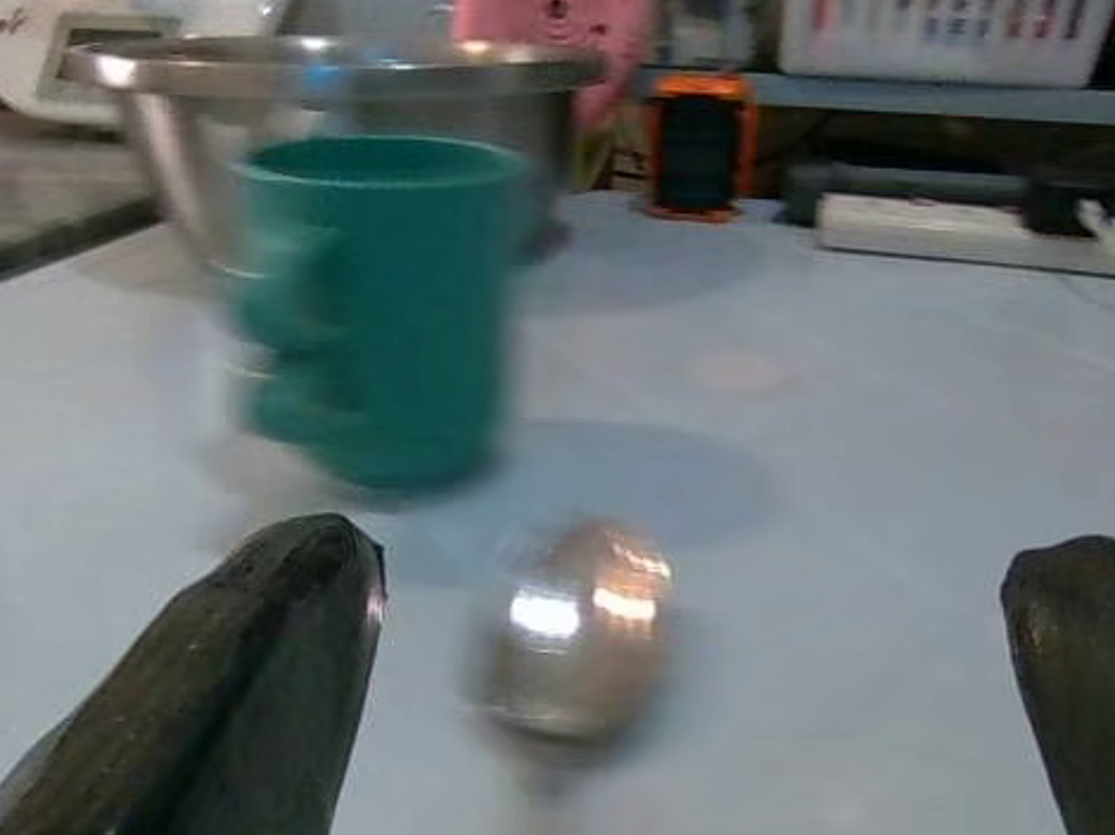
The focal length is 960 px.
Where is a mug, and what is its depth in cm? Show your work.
Position in the image: (345, 390)
Endpoints: (235, 310), (506, 315)
Span in pixels = √((506 - 235)² + (315 - 310)²) = 271 px
True span ≈ 7.0 cm
Distance = focal length · true span / span in pixels = 960 · 7.0 / 271 = 24.8 cm
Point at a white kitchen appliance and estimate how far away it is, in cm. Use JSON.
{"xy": [43, 8], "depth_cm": 84.4}
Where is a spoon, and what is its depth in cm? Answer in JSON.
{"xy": [570, 667], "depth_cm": 20.6}
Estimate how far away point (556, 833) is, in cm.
18.3
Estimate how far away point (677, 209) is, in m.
0.654
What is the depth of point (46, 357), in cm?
38.9
